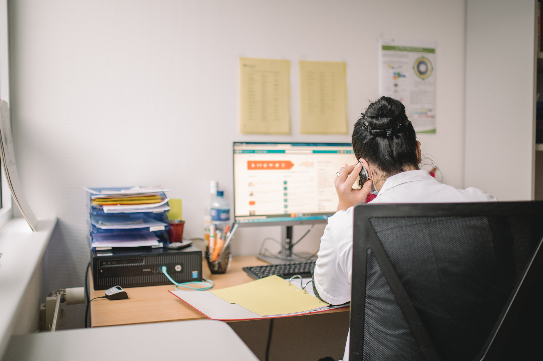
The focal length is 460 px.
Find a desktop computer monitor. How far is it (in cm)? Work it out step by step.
Location: (286, 183)
Edge pixels: (234, 198), (356, 161)
Size in pixels = √((356 − 234)² + (198 − 161)²) = 127 px
Actual size ≈ 45.8 cm
Distance from the camera = focal length × actual size / size in pixels = 460 × 45.8 / 127 = 165.9 cm
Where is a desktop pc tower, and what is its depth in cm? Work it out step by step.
Location: (145, 266)
Edge pixels: (92, 269), (201, 263)
Size in pixels = √((201 − 92)² + (269 − 263)²) = 109 px
Actual size ≈ 32.0 cm
Distance from the camera = focal length × actual size / size in pixels = 460 × 32.0 / 109 = 135.0 cm
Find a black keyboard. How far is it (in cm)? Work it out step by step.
Location: (282, 270)
Edge pixels: (245, 272), (314, 269)
Size in pixels = √((314 − 245)² + (272 − 269)²) = 69 px
Actual size ≈ 21.8 cm
Distance from the camera = focal length × actual size / size in pixels = 460 × 21.8 / 69 = 145.3 cm
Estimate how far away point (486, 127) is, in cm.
193.7
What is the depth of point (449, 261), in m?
0.899
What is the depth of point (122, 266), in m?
1.322
